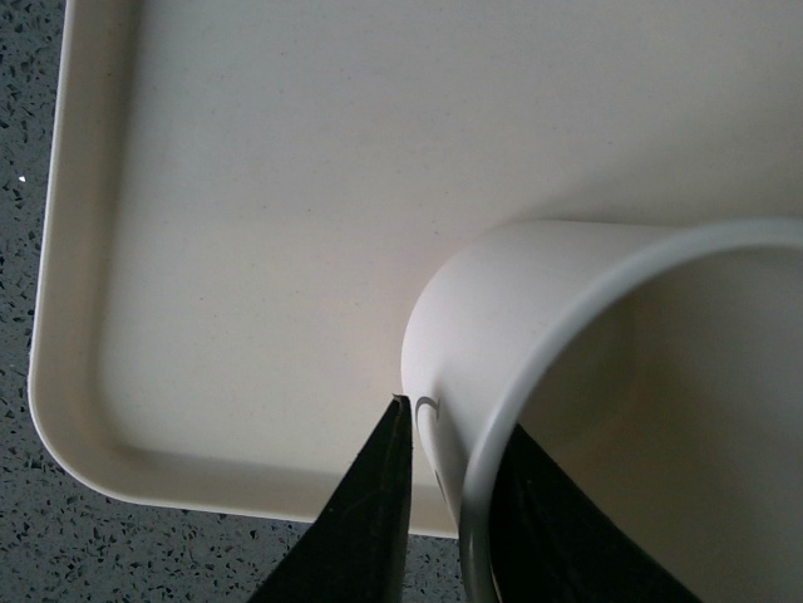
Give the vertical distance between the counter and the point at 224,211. around 0.0 cm
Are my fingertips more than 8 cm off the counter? no
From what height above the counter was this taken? around 15.5 cm
